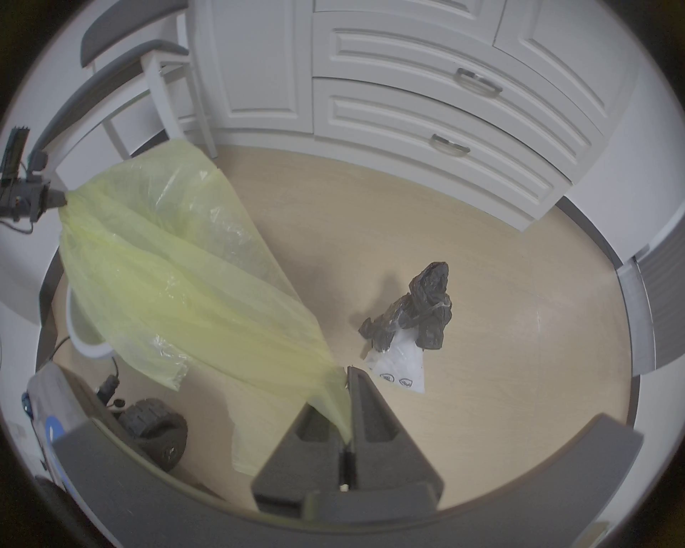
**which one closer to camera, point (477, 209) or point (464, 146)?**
point (464, 146)

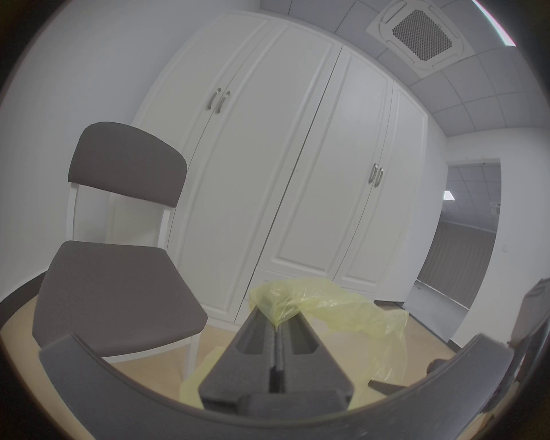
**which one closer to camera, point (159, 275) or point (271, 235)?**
point (159, 275)

